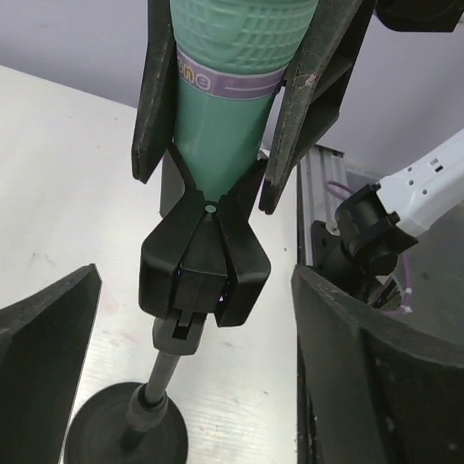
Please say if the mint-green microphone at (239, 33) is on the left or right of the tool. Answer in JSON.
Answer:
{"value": "right"}
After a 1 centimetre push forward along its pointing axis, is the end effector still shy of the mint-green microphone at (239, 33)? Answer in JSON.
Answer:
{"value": true}
